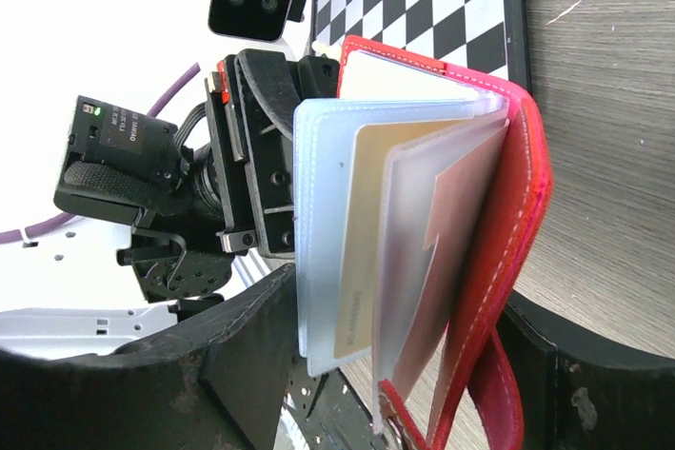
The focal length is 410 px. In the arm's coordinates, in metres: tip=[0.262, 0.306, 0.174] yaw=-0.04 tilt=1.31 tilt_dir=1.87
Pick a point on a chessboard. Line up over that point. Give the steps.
Chessboard: pixel (465, 32)
Spot straight below the gripper: (592, 301)
Gap right in the picture ~ -0.060 m
Gap up in the picture ~ 0.215 m
Picture right, in the arm's axes = (cos(yaw), sin(yaw)) = (cos(-0.04), sin(-0.04)) = (0.999, -0.040)
Picture up, in the arm's axes = (-sin(yaw), cos(yaw)) = (0.040, 0.999)
Move = gap right * picture right + gap up * picture up = -0.060 * (0.999, -0.040) + 0.215 * (0.040, 0.999) = (-0.051, 0.217) m
Target = tip + move = (0.262, 0.306) + (-0.051, 0.217) = (0.211, 0.523) m
Length of the move = sqrt((-0.051)**2 + 0.217**2) = 0.223 m
Lined up before moving (within 0.02 m)? 0.223 >= 0.02, so no
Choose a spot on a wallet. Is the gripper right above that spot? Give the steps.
Wallet: pixel (475, 366)
Spot straight below the gripper: (592, 301)
Gap right in the picture ~ 0.044 m (measured parallel to the ground, though from here the point appears left of the landing spot)
Gap up in the picture ~ -0.029 m
Picture right, in the arm's axes = (cos(yaw), sin(yaw)) = (cos(-0.04), sin(-0.04)) = (0.999, -0.040)
Picture up, in the arm's axes = (-sin(yaw), cos(yaw)) = (0.040, 0.999)
Move = gap right * picture right + gap up * picture up = 0.044 * (0.999, -0.040) + (-0.029) * (0.040, 0.999) = (0.043, -0.031) m
Target = tip + move = (0.262, 0.306) + (0.043, -0.031) = (0.305, 0.275) m
Length of the move = sqrt(0.043**2 + (-0.031)**2) = 0.053 m
Lined up (within 0.02 m)? 0.053 >= 0.02, so no
